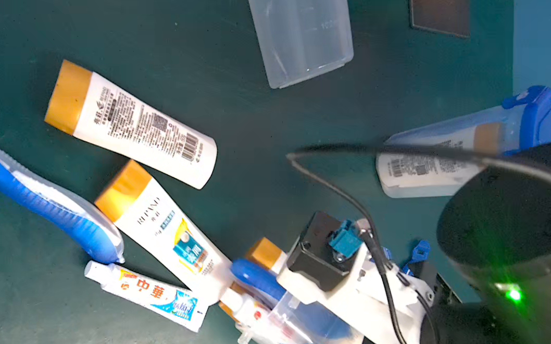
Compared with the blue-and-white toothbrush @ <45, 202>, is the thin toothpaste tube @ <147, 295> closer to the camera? no
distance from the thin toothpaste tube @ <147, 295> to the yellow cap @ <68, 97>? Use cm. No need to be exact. approximately 14 cm
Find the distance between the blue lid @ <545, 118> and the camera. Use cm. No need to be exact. approximately 35 cm
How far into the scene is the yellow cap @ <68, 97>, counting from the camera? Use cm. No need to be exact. approximately 21 cm
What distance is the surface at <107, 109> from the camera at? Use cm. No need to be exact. approximately 22 cm
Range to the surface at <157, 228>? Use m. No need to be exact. approximately 0.24 m
